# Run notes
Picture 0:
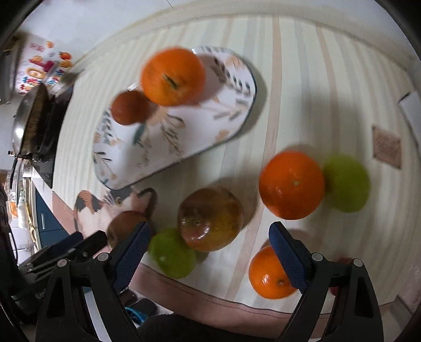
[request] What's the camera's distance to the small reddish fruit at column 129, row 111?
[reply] approximately 18.6 centimetres
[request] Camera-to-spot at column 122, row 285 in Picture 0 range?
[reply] approximately 6.3 centimetres
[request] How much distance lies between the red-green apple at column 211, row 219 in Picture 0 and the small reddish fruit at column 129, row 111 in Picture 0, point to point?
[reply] approximately 17.3 centimetres
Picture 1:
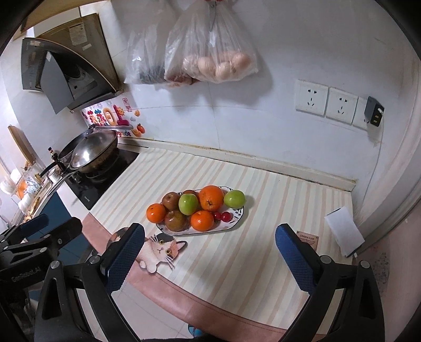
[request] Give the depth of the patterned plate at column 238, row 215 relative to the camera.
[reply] approximately 46.0 centimetres
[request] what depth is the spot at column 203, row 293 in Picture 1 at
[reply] approximately 33.5 centimetres
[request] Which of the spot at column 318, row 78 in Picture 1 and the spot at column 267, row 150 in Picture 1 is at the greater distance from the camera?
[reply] the spot at column 267, row 150 in Picture 1
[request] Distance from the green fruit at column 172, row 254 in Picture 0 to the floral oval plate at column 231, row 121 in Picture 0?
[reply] approximately 15.7 centimetres
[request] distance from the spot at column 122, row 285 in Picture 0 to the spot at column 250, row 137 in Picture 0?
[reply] approximately 18.2 centimetres
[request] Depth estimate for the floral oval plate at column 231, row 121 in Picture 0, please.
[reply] approximately 17.1 centimetres
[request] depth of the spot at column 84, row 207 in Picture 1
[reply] approximately 61.3 centimetres
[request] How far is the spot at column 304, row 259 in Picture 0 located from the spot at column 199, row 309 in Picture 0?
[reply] approximately 20.6 centimetres
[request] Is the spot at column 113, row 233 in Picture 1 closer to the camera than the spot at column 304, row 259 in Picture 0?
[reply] no
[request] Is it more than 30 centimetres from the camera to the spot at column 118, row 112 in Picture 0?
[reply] no
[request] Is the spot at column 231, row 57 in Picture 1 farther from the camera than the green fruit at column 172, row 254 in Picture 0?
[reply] yes
